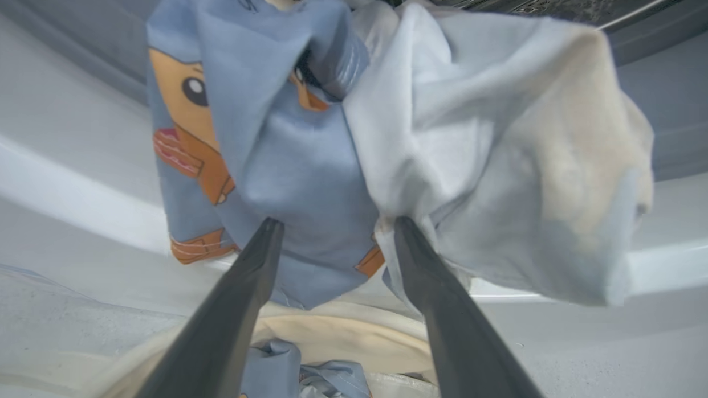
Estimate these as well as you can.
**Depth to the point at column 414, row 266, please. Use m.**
0.08 m.

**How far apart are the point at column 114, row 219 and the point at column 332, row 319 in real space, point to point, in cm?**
14 cm.

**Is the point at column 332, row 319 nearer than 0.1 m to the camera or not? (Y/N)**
N.

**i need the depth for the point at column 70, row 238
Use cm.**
14 cm.

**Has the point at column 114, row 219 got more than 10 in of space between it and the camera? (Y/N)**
N.

